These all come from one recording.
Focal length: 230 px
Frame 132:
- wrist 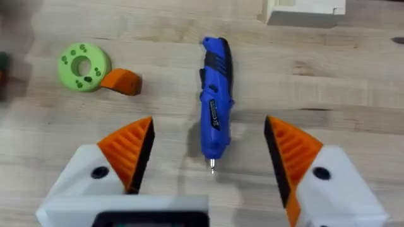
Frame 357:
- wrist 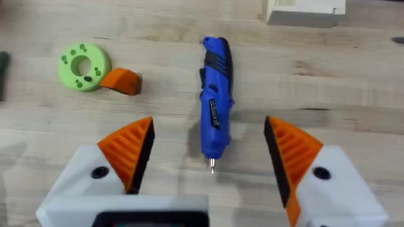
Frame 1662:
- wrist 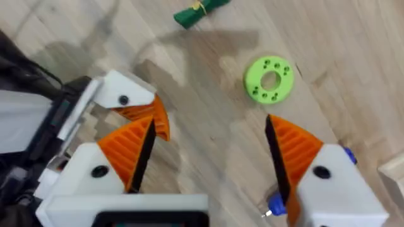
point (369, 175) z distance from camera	52 centimeters
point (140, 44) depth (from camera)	40 centimeters
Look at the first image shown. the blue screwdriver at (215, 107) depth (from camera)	37 centimeters
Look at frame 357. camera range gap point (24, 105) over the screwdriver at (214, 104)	6 centimeters
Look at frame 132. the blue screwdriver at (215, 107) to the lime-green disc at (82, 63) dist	26 centimeters
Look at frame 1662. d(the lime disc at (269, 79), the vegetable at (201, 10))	17 centimeters
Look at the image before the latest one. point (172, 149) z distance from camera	41 centimeters
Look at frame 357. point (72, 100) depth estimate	43 centimeters
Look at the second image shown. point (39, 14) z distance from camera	44 centimeters
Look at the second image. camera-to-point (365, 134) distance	40 centimeters
